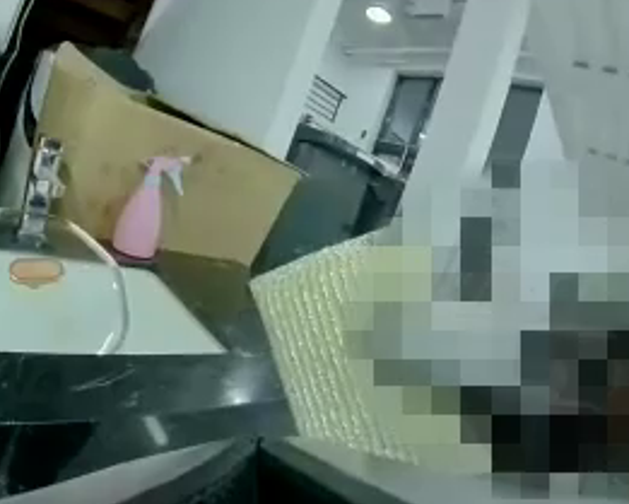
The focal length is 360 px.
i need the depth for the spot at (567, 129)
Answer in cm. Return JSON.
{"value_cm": 352.6}

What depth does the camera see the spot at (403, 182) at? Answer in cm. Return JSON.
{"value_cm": 182.1}

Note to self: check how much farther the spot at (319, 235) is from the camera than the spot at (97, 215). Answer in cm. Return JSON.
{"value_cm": 93.8}

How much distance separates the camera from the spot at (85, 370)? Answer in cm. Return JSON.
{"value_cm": 26.9}

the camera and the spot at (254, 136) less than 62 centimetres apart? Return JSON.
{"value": false}

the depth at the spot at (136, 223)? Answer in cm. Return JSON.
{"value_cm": 62.6}

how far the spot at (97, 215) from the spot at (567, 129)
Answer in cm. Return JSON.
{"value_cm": 443.9}

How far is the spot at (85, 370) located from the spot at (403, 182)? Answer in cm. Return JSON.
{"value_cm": 174.0}

